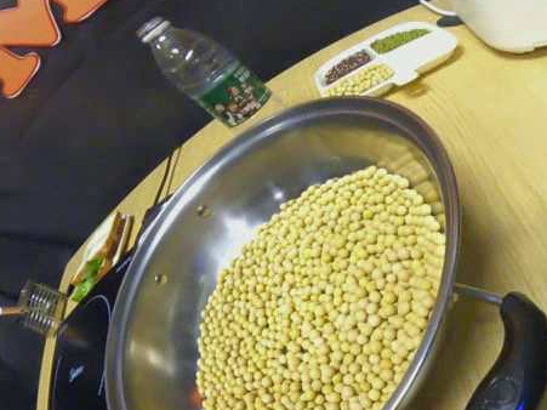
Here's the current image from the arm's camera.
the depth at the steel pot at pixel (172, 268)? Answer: About 316 millimeters from the camera.
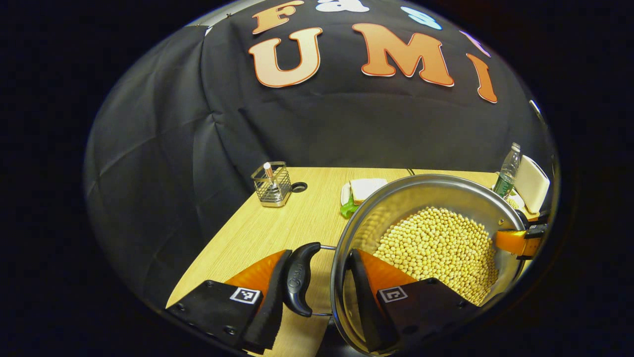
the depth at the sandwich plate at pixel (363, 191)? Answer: About 388 millimeters from the camera.
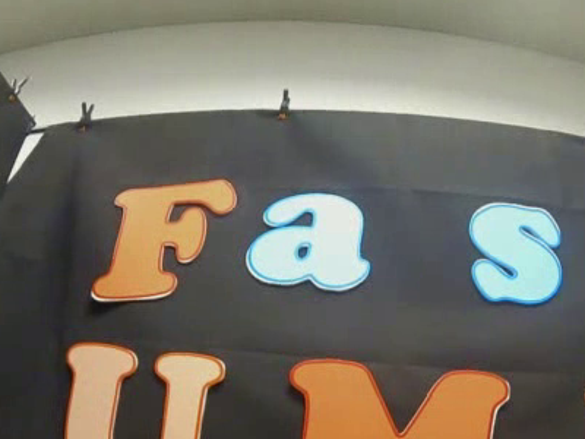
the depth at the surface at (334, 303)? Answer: About 764 millimeters from the camera.
